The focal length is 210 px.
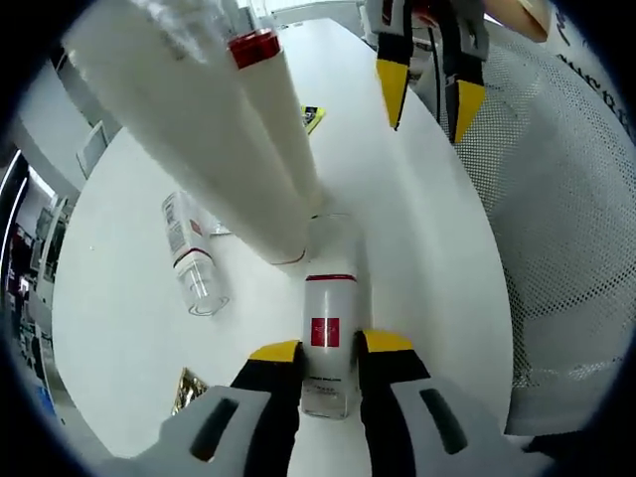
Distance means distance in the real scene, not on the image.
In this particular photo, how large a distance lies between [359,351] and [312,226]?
0.08 metres

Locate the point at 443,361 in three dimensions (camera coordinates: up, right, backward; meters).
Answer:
(-0.081, 0.079, -0.104)

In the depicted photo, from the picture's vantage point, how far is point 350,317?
0.10 m

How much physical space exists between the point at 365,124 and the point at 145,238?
0.945 ft

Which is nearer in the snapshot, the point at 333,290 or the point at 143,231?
the point at 333,290

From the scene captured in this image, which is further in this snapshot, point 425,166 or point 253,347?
point 425,166

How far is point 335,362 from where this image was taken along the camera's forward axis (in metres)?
0.09

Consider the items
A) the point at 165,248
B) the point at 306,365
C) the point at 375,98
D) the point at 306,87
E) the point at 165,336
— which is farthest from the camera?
the point at 306,87

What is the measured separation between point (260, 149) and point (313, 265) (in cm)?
7.4

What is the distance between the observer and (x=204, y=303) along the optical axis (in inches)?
5.00

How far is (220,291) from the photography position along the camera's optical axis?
14.0 cm

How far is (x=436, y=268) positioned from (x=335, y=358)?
0.09 m

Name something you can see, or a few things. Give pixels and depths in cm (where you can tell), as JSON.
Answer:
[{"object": "red collar", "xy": [255, 49]}, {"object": "gold sachet", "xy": [187, 390], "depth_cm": 11.2}, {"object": "large white tube", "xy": [189, 119], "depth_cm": 3.1}, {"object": "small white bottle", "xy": [327, 333], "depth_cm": 9.8}, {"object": "white label", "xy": [189, 253], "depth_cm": 13.3}, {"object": "white table", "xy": [130, 328]}]

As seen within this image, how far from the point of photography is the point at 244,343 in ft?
0.42

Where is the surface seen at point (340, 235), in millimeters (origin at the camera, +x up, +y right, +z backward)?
(2, 10, -125)

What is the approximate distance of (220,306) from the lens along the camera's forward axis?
0.14 m

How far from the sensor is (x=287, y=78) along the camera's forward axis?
7.4 centimetres

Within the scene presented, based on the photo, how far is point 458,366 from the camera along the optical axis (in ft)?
0.33
